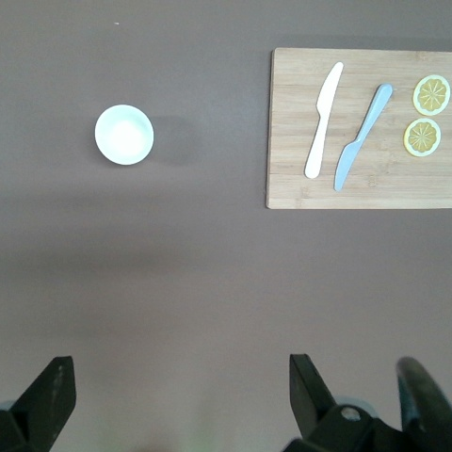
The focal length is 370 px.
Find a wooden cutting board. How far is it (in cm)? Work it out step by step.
Location: (372, 188)
Endpoints: (375, 208), (379, 50)
Apparent size = sqrt((379 - 375)**2 + (208 - 50)**2) = 158 px
Actual size ~ 23.8 cm
Depth = focal length * actual size / apparent size = 370 * 23.8 / 158 = 55.7 cm
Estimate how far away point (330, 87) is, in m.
0.538
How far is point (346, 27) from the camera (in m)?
0.537
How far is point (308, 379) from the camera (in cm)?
12.5
